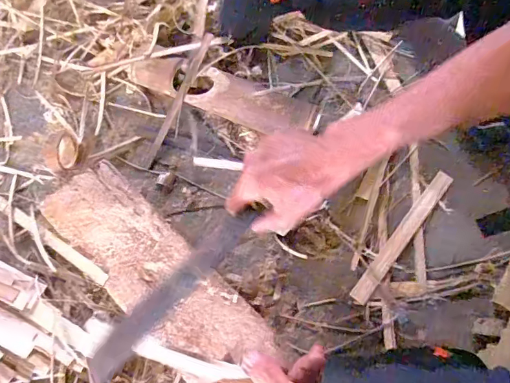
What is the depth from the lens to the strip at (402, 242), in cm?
61.8
